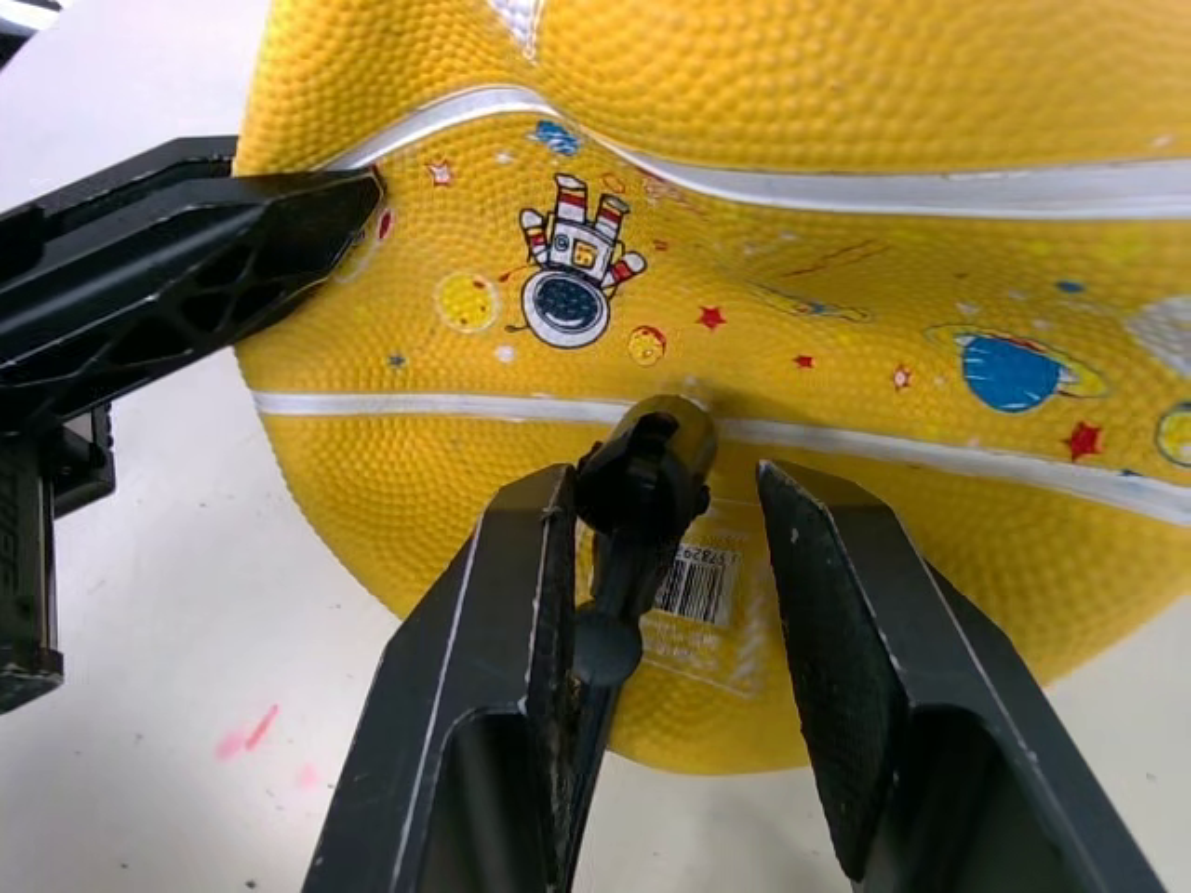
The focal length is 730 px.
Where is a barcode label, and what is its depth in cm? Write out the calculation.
Pixel: (696, 590)
Edges: (690, 619), (708, 547)
Span in pixels = sqrt((708 - 690)^2 + (619 - 547)^2) = 74 px
True span: about 1.3 cm
Distance from the camera = focal length * true span / span in pixels = 730 * 1.3 / 74 = 12.8 cm
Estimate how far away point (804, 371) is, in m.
0.118
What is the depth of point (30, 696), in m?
0.115
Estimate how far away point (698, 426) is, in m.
0.112
